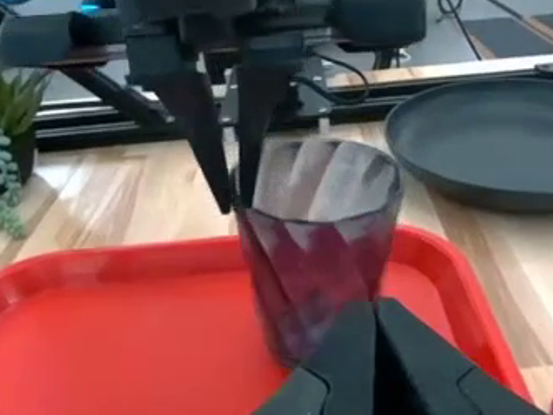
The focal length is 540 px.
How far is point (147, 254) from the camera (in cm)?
40.0
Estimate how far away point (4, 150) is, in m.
0.507
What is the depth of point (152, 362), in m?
0.335
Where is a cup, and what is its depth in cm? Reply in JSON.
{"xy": [317, 245], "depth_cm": 24.6}
